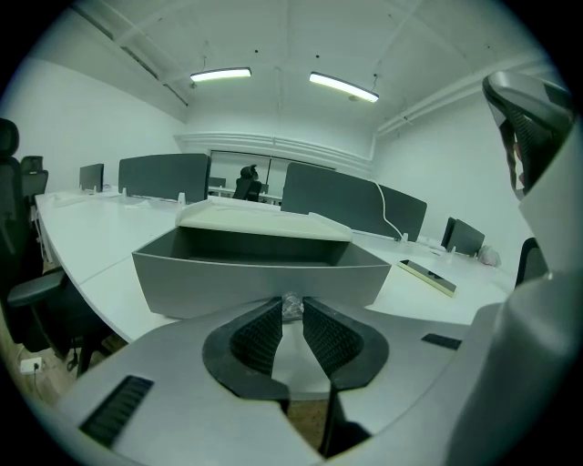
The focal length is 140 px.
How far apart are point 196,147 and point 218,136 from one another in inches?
39.41

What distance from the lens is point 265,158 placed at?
3.44m

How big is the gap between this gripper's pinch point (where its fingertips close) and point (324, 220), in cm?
18.8

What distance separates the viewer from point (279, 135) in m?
3.04

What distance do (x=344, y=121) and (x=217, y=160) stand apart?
363.8 cm

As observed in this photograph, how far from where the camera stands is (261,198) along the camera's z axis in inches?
127.68

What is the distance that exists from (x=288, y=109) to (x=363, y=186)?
3.68m

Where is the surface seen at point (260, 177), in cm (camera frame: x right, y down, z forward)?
(-87.1, -148.4, 358.6)

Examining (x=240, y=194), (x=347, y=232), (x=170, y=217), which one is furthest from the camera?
(x=240, y=194)

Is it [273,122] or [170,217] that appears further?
[273,122]

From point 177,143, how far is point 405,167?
17.898 feet

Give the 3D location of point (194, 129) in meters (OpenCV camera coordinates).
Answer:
(-2.649, -2.790, 2.763)

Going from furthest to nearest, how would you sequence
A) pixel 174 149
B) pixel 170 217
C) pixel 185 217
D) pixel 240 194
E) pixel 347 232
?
pixel 174 149 > pixel 240 194 > pixel 170 217 > pixel 347 232 > pixel 185 217

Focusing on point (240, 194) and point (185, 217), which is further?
point (240, 194)

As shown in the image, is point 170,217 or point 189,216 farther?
point 170,217

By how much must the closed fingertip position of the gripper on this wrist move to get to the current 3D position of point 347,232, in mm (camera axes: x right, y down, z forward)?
(77, -52, 92)

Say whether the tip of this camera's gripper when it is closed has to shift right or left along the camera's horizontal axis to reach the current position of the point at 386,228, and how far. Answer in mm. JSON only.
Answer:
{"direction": "right", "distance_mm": 477}

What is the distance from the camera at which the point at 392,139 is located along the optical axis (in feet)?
8.39

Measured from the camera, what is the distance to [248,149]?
324.7cm

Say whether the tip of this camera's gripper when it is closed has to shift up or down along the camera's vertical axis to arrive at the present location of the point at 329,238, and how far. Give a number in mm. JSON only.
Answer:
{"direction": "up", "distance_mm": 44}

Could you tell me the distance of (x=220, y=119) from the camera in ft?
9.10

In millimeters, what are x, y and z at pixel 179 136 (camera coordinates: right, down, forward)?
(-2816, -2395, 2474)

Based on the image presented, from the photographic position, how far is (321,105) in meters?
2.73

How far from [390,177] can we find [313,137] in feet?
6.92

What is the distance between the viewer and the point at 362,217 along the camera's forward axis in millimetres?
606

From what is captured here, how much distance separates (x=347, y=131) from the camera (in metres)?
2.99

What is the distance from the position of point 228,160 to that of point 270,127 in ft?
4.77
